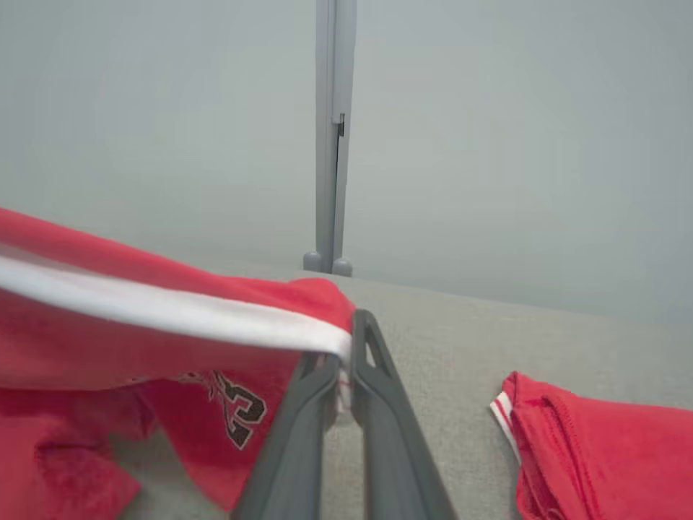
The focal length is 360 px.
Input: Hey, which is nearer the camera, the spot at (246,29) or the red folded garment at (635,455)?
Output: The red folded garment at (635,455).
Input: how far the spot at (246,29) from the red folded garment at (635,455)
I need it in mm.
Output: About 707 millimeters.
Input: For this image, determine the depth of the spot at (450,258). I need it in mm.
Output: About 674 millimeters.
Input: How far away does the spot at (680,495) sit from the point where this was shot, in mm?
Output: About 165 millimeters.
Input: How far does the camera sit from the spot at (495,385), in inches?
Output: About 10.5 inches.
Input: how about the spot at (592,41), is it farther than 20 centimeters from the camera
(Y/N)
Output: Y.
